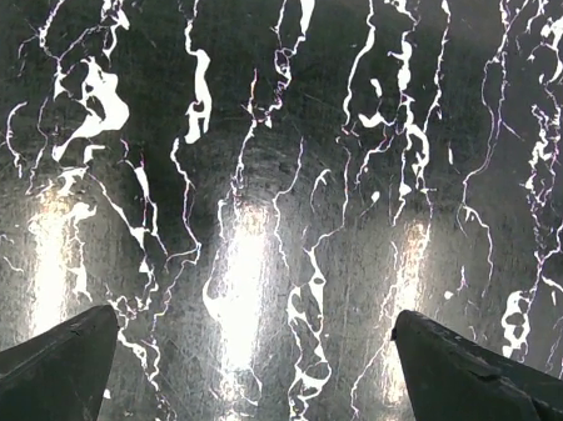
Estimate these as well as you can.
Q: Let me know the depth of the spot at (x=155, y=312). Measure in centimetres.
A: About 28.7 cm.
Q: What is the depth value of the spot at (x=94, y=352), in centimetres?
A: About 12.3 cm.
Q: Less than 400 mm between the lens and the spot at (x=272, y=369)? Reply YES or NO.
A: YES.
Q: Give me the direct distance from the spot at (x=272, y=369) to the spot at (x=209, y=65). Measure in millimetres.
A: About 191 mm.
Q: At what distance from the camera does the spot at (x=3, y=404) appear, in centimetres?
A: About 7.8 cm.
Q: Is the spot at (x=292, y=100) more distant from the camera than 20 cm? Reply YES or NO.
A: YES.
